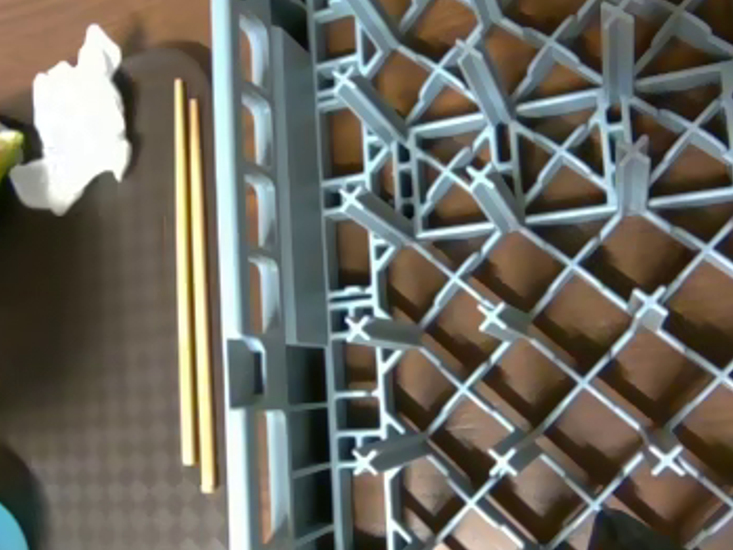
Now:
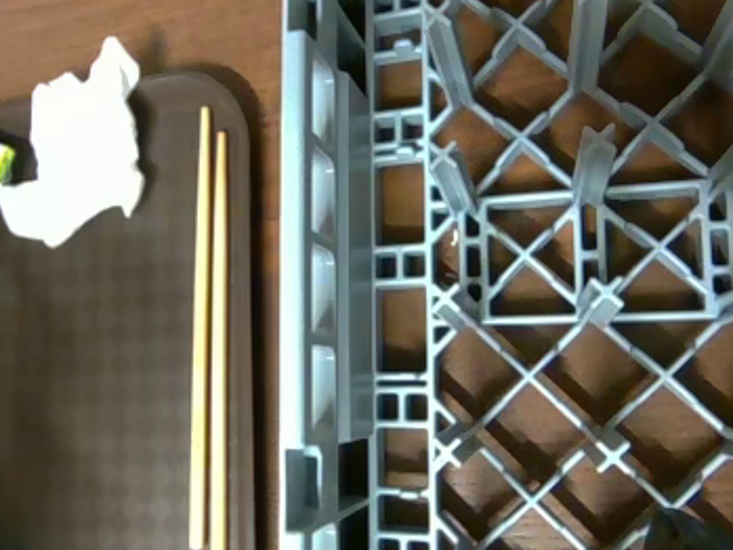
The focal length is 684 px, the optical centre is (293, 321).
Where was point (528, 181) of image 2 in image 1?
[454, 109]
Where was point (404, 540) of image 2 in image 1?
[359, 436]
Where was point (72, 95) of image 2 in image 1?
[65, 79]
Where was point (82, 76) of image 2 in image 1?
[73, 62]
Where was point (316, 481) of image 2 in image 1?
[261, 372]
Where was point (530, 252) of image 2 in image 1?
[450, 170]
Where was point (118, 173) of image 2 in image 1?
[107, 142]
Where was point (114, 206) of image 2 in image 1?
[105, 171]
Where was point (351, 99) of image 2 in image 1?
[288, 51]
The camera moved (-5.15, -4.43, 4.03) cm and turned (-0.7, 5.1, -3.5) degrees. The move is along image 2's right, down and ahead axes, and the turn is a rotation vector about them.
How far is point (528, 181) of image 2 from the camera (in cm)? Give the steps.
Same point in image 1: (454, 109)
Lens distortion: small
With the camera's turn undone = (454, 109) rotated by (0.7, -5.1, 3.5) degrees = (404, 112)
Parallax in x = 404 − 528 = -124 px
Pixels from centre = 404 − 293 = 111 px
Depth = (focal length × move right − pixels from centre × move ahead) / parallax = (684 × (-5.15) − 111 × 4.03) / (-124) = (-3522.6 − 447.33) / (-124) = -3969.93 / (-124) = 32.0 cm
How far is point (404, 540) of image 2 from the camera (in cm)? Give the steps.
Same point in image 1: (359, 436)
Lens distortion: small
With the camera's turn undone = (359, 436) rotated by (0.7, -5.1, 3.5) degrees = (291, 429)
Parallax in x = 291 − 404 = -113 px
Pixels from centre = 291 − 293 = -2 px
Depth = (focal length × move right − pixels from centre × move ahead) / parallax = (684 × (-5.15) − (-2) × 4.03) / (-113) = (-3522.6 − (-8.06)) / (-113) = -3514.54 / (-113) = 31.1 cm
